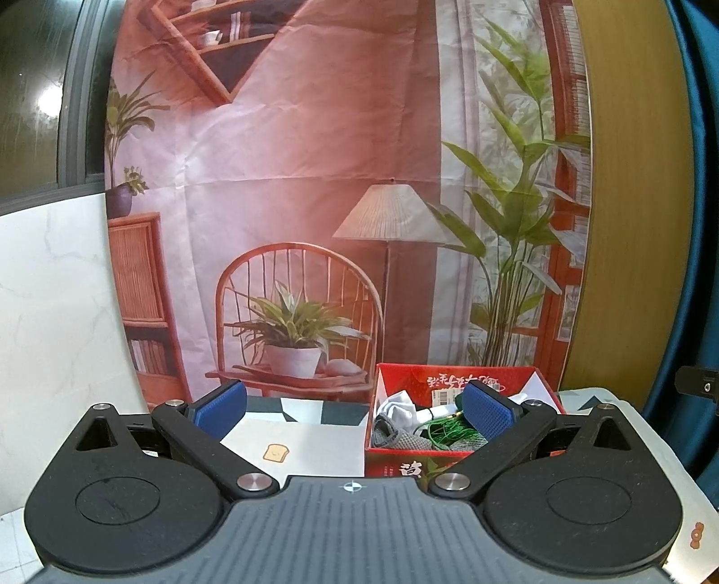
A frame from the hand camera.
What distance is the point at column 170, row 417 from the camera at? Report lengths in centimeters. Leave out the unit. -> 8.3
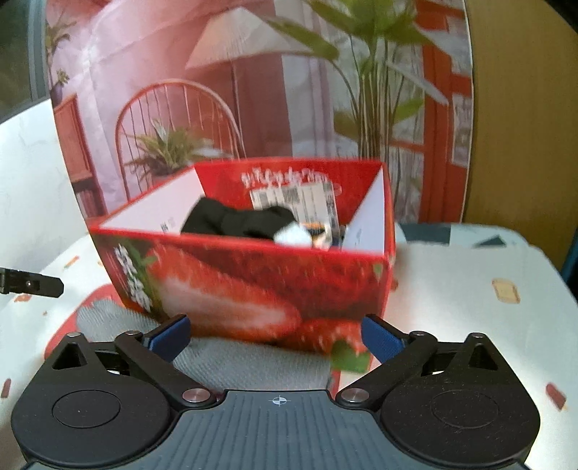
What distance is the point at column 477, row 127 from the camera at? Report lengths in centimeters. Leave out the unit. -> 39.9
